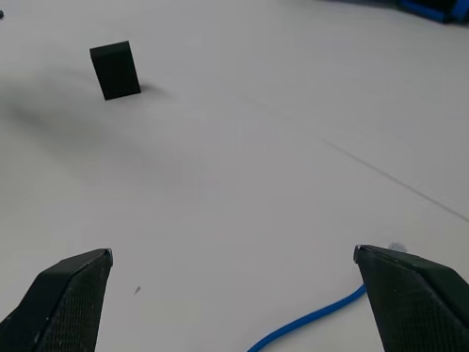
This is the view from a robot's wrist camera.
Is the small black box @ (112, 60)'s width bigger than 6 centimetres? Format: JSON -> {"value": false}
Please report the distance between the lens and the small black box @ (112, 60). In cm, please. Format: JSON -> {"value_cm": 39.4}
